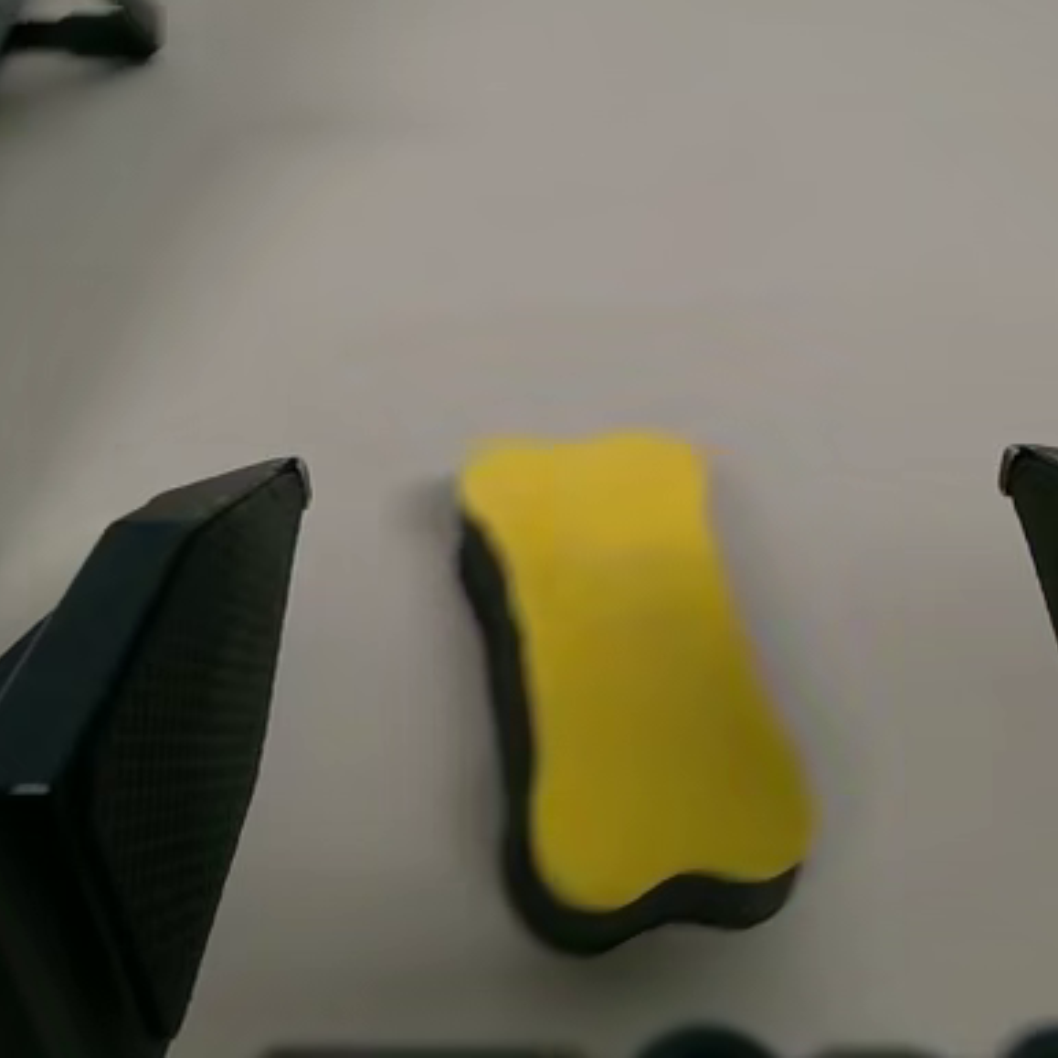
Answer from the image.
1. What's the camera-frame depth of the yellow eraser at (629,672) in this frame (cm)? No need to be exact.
14 cm.
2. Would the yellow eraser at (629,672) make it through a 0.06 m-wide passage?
yep
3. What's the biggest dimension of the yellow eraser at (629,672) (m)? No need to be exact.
around 0.07 m
